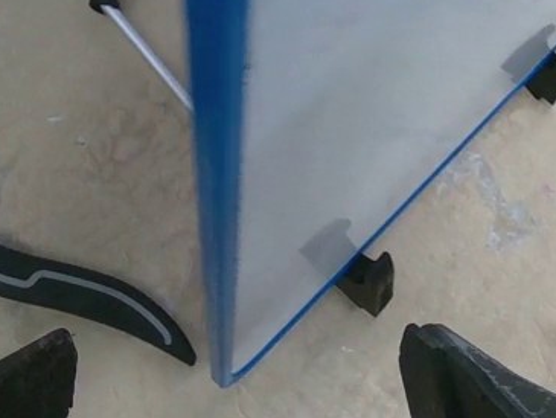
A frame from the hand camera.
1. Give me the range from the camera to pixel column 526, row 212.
~12 in
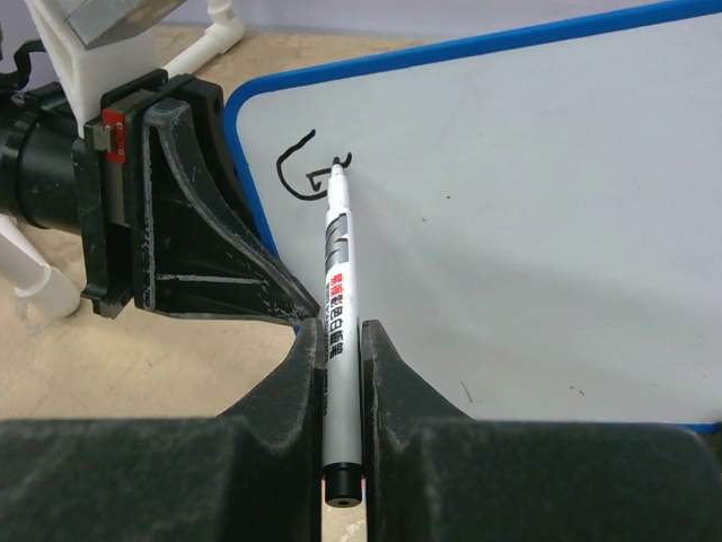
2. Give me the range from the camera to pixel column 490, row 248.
~9 in
